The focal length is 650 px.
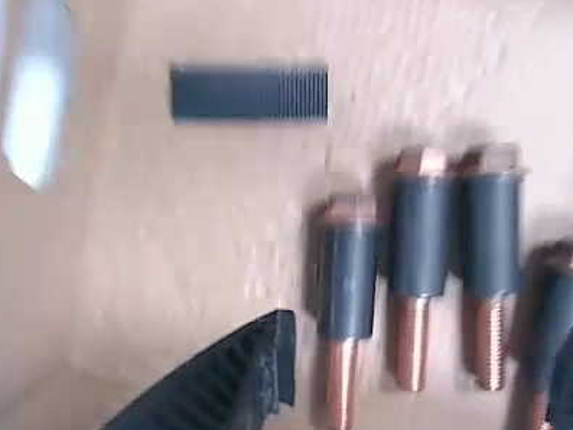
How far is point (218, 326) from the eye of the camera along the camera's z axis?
21.6cm

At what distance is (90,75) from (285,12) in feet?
0.210

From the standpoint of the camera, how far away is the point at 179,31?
8.39 inches

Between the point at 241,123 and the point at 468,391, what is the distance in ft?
0.375

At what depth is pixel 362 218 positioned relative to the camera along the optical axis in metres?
0.196

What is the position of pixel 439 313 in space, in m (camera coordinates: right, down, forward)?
(0.050, 0.032, 0.208)

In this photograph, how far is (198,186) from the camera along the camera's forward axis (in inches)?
8.46

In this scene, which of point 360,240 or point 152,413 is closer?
point 152,413

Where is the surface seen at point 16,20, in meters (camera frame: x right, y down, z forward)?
(-0.068, -0.049, 0.173)

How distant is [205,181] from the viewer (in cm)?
21.5

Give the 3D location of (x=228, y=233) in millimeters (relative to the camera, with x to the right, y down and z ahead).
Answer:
(-19, 6, 214)

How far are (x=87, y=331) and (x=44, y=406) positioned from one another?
31 mm

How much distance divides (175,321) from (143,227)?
33 mm

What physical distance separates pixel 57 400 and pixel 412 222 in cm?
11.8

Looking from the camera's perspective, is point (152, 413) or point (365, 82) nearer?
point (152, 413)

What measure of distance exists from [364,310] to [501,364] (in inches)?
1.88

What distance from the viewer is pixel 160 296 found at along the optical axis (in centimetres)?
21.8

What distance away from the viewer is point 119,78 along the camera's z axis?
8.52 inches

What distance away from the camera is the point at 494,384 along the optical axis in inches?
7.86

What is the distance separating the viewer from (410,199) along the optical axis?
191mm

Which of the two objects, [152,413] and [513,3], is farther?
[513,3]
